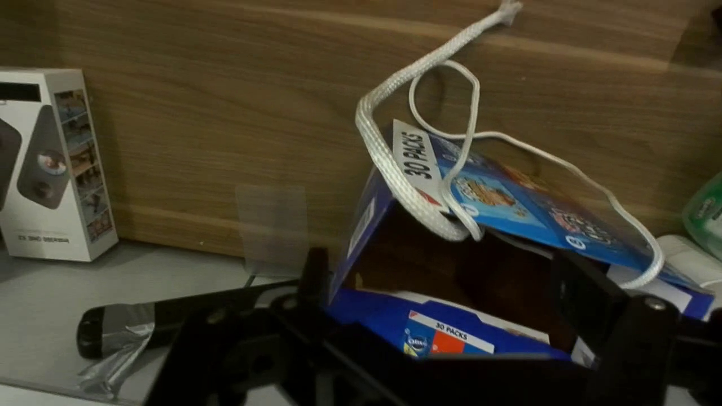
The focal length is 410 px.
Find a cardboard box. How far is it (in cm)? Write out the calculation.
Pixel: (56, 215)
Opposite edges: (58, 69), (58, 259)
Apparent size = 259 - 69 = 190 px
True size ≈ 23.4 cm
Distance = focal length · true size / apparent size = 410 · 23.4 / 190 = 50.5 cm
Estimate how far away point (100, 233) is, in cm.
54.3
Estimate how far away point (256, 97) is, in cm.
49.3
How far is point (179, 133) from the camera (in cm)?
52.0
